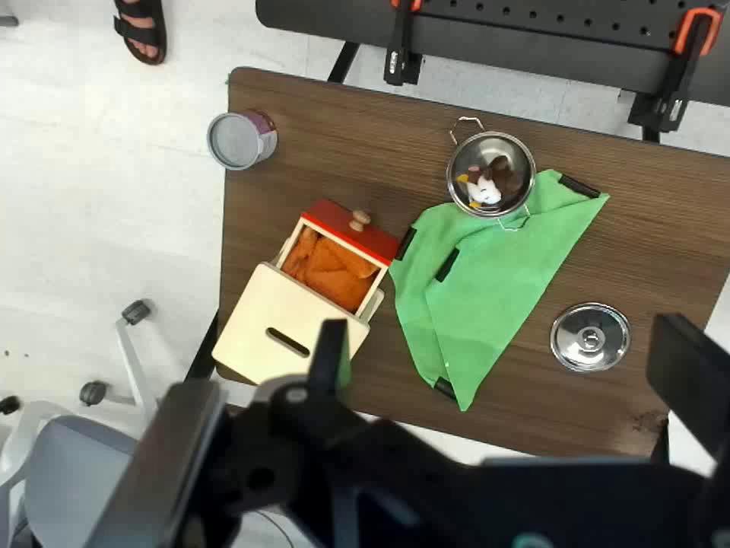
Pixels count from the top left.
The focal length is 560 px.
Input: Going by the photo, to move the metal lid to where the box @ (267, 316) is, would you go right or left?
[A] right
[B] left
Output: B
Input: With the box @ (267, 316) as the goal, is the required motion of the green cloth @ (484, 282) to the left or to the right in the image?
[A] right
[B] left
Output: B
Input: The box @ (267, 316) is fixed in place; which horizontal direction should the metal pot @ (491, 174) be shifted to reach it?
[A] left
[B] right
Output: A
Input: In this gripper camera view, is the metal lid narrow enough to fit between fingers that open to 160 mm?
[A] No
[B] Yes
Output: B
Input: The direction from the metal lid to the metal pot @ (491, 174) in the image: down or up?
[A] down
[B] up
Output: B
